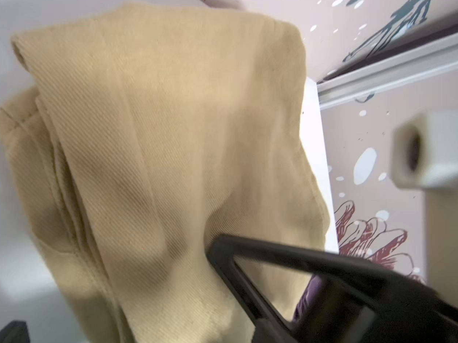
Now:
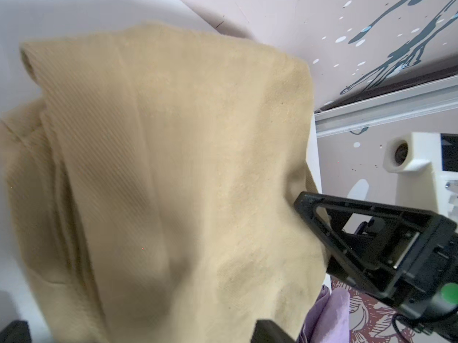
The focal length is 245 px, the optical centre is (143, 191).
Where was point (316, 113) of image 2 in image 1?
[319, 83]
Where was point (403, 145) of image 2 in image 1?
moved
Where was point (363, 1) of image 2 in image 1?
out of view
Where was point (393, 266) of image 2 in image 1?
moved
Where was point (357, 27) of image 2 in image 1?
out of view
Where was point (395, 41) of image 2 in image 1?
out of view
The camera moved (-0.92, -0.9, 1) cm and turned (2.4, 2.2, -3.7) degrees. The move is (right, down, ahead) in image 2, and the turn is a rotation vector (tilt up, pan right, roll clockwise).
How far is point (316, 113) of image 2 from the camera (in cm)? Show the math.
Match in image 1: (319, 83)
Lens distortion: small, but non-square pixels can throw off triangulation
Estimated depth ≈ 50.0 cm
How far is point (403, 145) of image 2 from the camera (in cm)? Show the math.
Match in image 1: it moved, so can't triangulate
Estimated depth ≈ 19.0 cm
